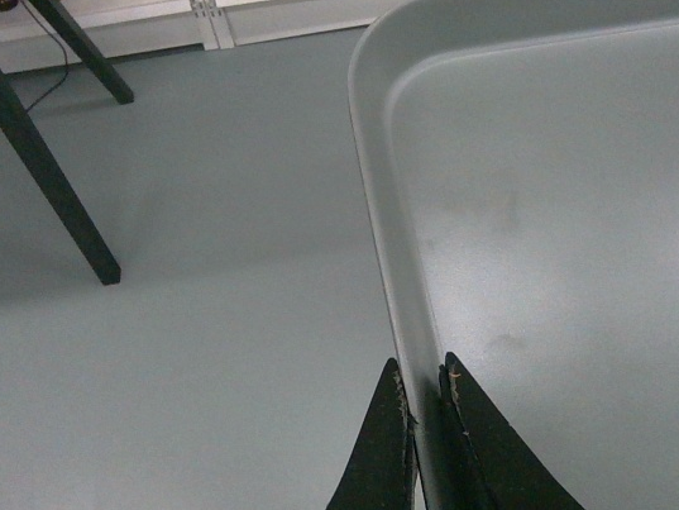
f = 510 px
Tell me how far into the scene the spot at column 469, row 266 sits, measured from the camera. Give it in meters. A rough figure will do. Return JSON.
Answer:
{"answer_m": 0.12}
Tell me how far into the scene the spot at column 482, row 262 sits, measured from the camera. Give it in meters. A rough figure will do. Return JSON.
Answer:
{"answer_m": 0.12}
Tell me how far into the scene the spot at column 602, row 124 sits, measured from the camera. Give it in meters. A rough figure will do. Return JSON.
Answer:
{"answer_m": 0.13}
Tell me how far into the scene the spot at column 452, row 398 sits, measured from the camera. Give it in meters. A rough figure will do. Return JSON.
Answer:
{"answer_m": 0.08}
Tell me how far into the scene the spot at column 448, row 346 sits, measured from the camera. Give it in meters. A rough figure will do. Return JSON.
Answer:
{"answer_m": 0.11}
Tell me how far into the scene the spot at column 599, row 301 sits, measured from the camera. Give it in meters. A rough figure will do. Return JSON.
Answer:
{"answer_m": 0.11}
